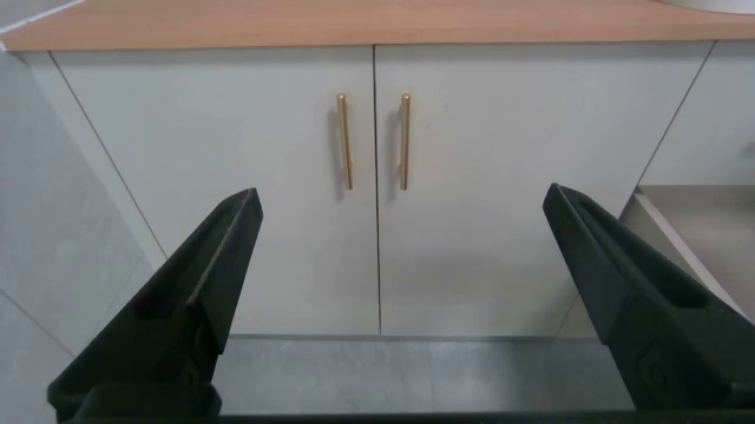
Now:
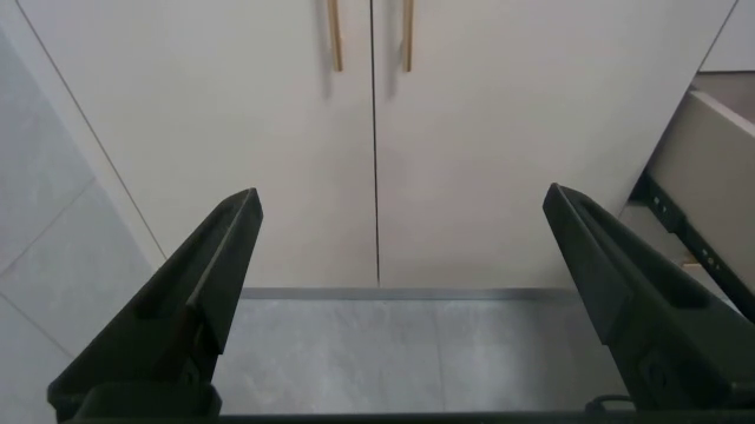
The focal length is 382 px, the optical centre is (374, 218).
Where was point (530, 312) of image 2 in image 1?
[513, 352]
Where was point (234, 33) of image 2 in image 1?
[264, 158]
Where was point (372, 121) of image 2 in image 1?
[375, 217]
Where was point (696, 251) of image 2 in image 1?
hidden
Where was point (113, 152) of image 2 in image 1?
[159, 236]
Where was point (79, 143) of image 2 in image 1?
[131, 229]
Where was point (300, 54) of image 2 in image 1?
[317, 172]
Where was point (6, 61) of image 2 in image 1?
[82, 180]
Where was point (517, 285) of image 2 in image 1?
[500, 333]
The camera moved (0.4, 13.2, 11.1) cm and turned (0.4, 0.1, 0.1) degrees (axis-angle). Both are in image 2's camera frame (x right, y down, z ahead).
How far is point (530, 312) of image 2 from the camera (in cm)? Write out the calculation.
In image 1: (513, 352)
Lens distortion: small
Without the rotation = (513, 352) rotated by (-0.4, -0.1, -0.1) degrees = (513, 355)
Shift in y = 355 - 312 = 43 px
Pixels from centre = 355 - 218 = 137 px
Depth = (focal length · move down - pixels from centre · move ahead) / shift = (382 · 13.2 - 137 · 11.1) / 43 = (5042.4 - 1520.7) / 43 = 3521.7 / 43 = 81.9 cm
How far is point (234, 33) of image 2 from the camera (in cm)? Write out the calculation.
In image 1: (264, 158)
Lens distortion: small
Without the rotation = (264, 158) rotated by (-0.4, -0.1, -0.1) degrees = (263, 161)
Shift in y = 161 - 33 = 128 px
Pixels from centre = 161 - 218 = -57 px
Depth = (focal length · move down - pixels from centre · move ahead) / shift = (382 · 13.2 - (-57) · 11.1) / 128 = (5042.4 - (-632.7)) / 128 = 5675.1 / 128 = 44.3 cm
